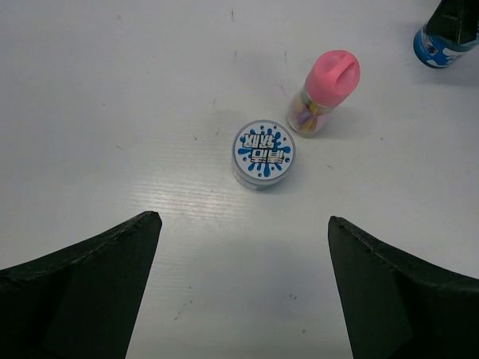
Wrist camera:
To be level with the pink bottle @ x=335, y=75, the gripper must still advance 15.3cm.
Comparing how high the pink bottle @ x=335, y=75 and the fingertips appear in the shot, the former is higher.
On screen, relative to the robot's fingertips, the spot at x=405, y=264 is lower.
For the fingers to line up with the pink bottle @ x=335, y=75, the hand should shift 7.2cm to the right.
